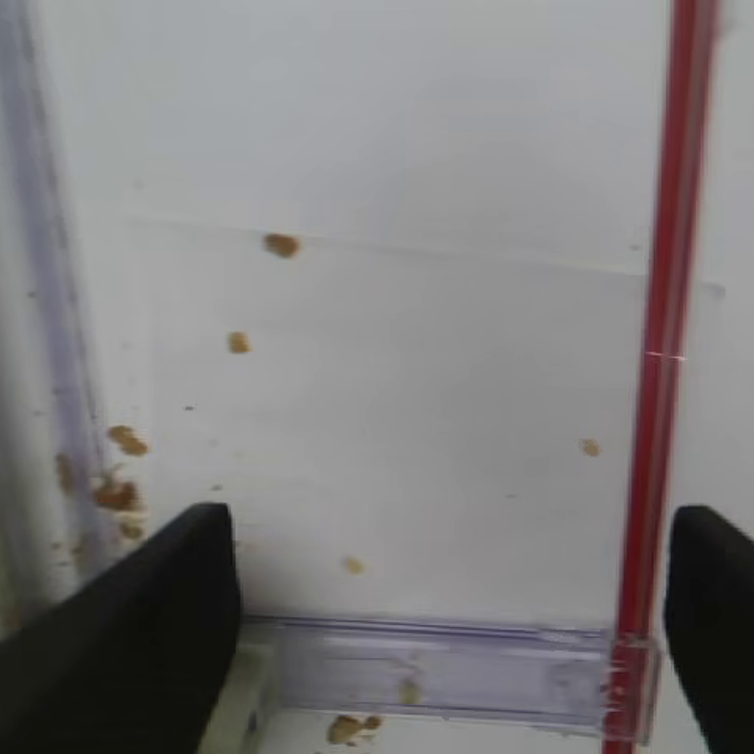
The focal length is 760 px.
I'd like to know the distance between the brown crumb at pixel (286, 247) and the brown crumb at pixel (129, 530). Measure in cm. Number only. 10.3
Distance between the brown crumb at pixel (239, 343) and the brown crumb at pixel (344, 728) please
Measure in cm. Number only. 13.8
